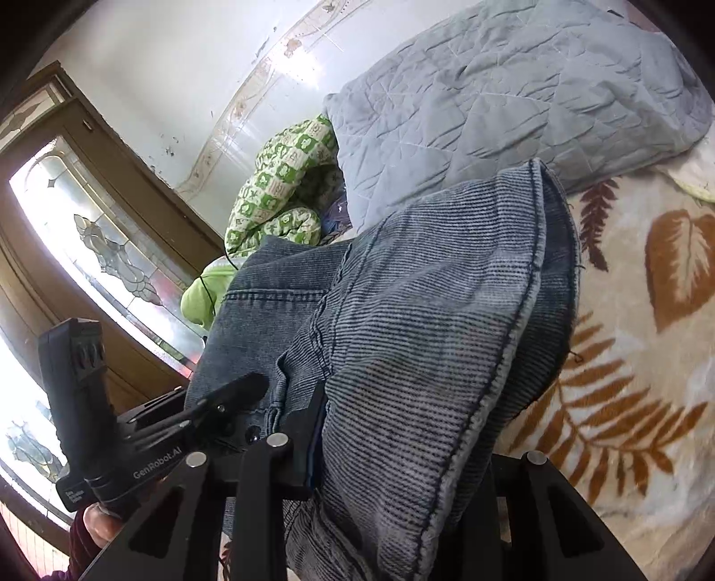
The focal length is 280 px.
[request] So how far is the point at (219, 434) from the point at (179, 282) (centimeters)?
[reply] 106.7 centimeters
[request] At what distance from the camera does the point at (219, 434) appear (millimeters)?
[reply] 151 millimeters
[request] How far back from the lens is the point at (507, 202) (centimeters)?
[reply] 7.4 centimeters
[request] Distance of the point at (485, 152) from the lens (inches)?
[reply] 9.6 inches
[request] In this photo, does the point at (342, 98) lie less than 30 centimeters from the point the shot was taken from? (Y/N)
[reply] N
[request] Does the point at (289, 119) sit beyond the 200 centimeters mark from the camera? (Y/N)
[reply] N
